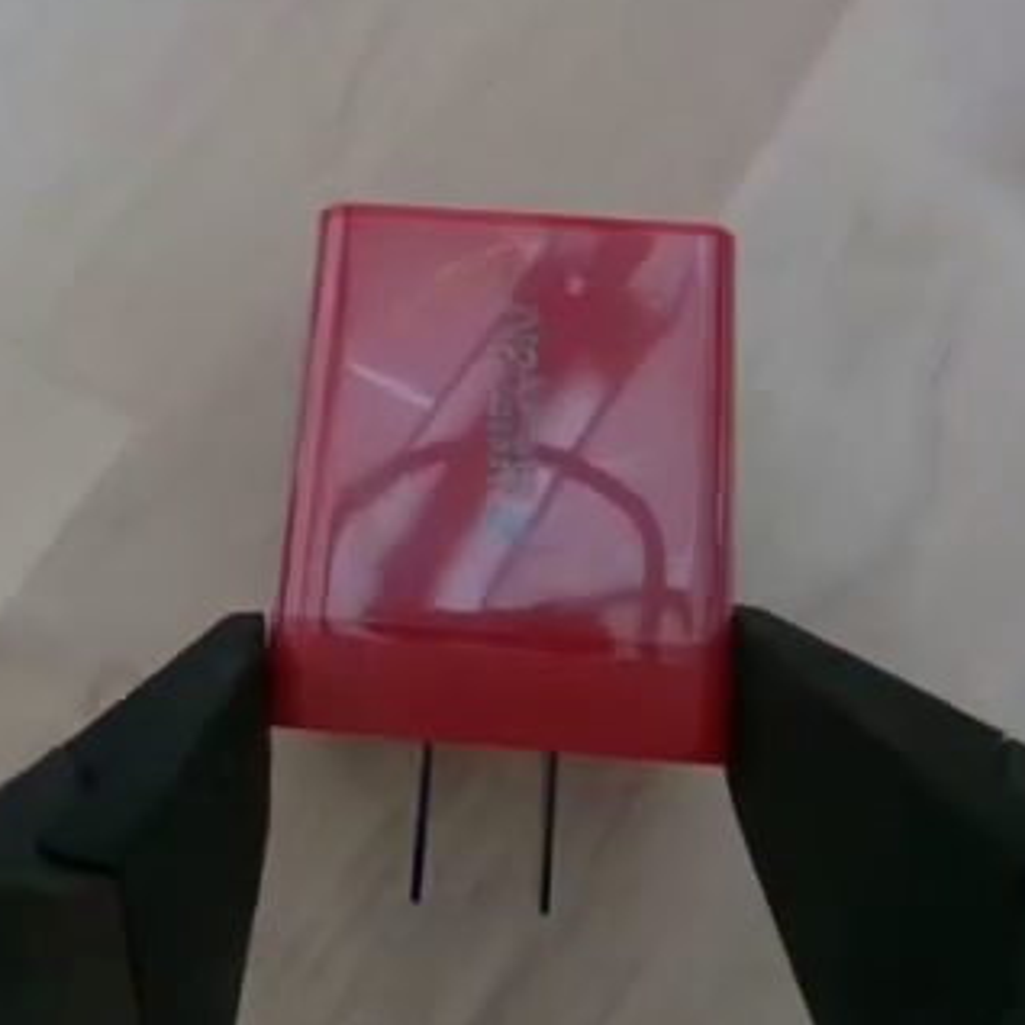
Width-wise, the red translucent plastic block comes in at 41 mm.
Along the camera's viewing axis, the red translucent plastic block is 96 mm out.
